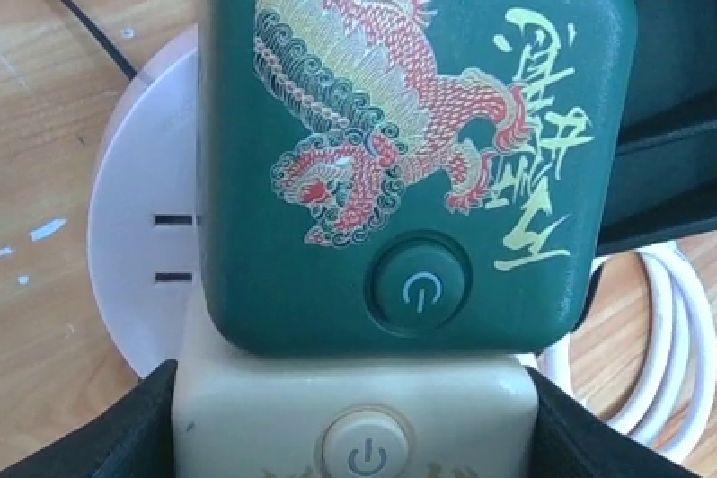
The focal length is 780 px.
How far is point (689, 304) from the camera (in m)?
0.296
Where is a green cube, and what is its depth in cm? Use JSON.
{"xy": [414, 65], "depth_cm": 9.6}
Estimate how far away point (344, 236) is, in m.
0.102
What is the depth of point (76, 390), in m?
0.187
